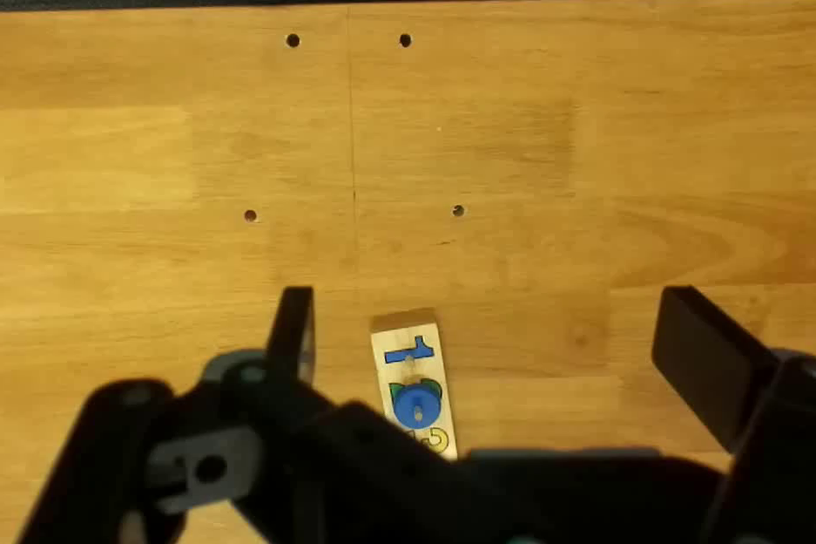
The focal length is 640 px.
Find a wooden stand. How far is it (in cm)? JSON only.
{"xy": [391, 373], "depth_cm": 52.2}
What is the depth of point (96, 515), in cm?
8.1
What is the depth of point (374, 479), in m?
0.082
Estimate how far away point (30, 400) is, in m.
0.533
